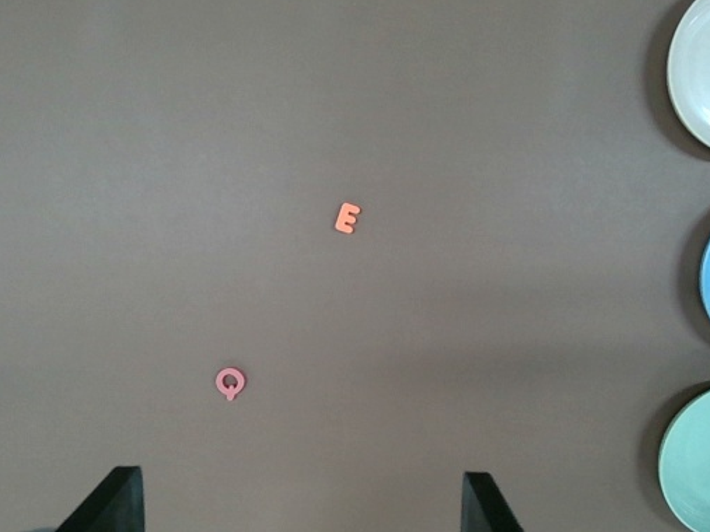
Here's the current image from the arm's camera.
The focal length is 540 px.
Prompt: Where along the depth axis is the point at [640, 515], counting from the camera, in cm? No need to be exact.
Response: 66cm from the camera.

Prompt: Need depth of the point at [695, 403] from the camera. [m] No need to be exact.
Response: About 0.63m.

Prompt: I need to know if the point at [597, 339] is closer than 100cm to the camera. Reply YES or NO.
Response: YES

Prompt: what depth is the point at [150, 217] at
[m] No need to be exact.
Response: Roughly 0.62m.

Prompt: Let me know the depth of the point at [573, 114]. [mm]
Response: Roughly 629mm.

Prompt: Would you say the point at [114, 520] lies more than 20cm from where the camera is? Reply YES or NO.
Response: NO

